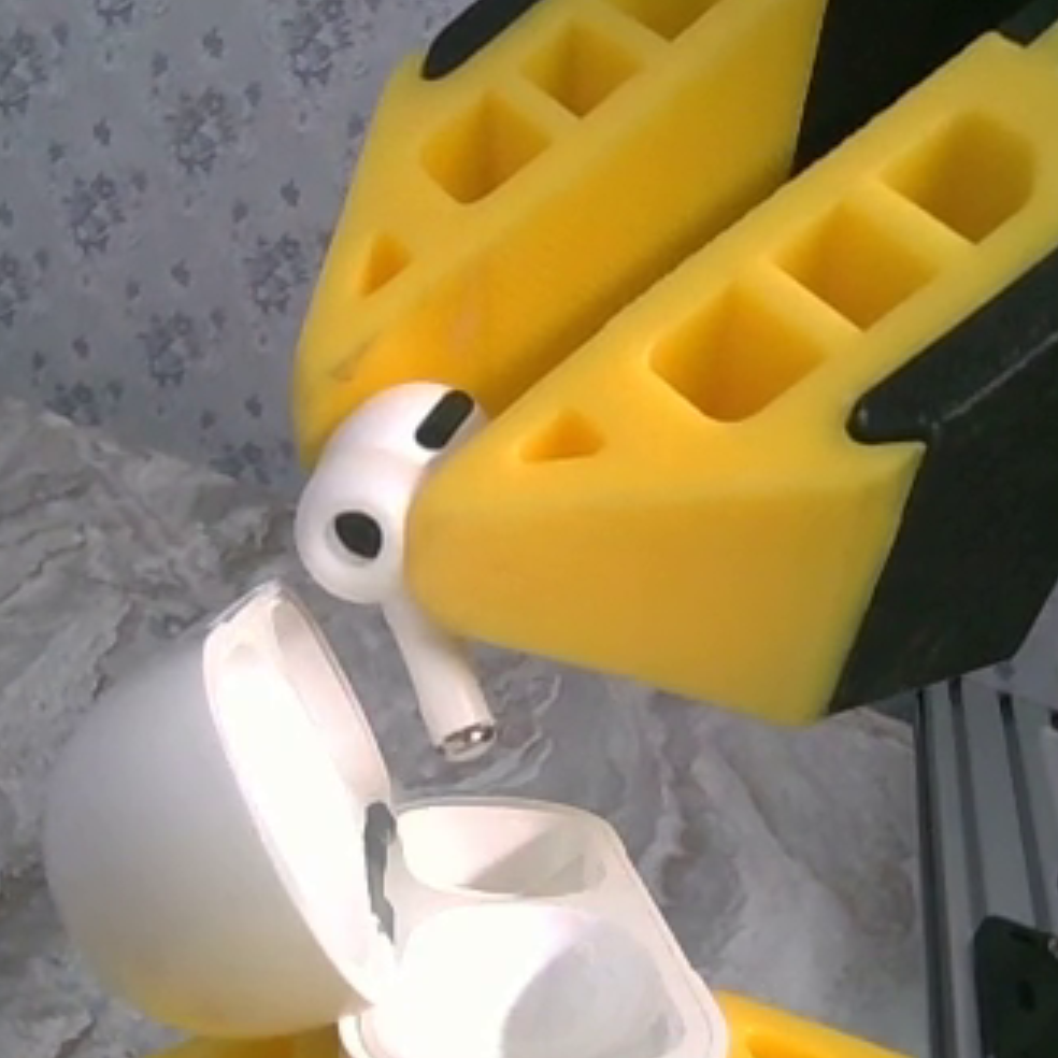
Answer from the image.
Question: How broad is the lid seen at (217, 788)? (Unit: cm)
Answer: 2.1 cm

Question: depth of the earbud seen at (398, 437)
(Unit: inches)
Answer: 4.1 in

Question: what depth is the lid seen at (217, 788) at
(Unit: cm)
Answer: 6.0 cm

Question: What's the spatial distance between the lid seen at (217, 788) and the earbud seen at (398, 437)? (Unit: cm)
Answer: 5.0 cm

